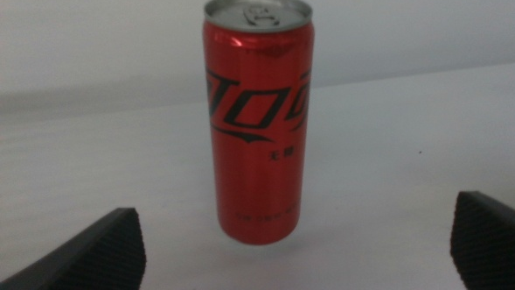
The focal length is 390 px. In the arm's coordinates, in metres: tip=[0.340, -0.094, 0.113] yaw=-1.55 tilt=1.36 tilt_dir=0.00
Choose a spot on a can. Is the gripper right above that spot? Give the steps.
Can: pixel (258, 118)
Going straight down, the gripper lands: below the image
Gap right in the image ≈ -0.014 m
Gap up in the image ≈ 0.087 m
Image right, in the arm's axes = (cos(yaw), sin(yaw)) = (cos(-1.55), sin(-1.55)) = (0.021, -1.000)
Image up, in the arm's axes = (-sin(yaw), cos(yaw)) = (1.000, 0.021)
Move = gap right × image right + gap up × image up = -0.014 × (0.021, -1.000) + 0.087 × (1.000, 0.021) = (0.087, 0.016) m
New position = tip + move = (0.340, -0.094) + (0.087, 0.016) = (0.427, -0.078) m
Length of the move = √(0.087² + 0.016²) = 0.088 m
Lined up (within 0.02 m)? 0.088 ≥ 0.02, so no
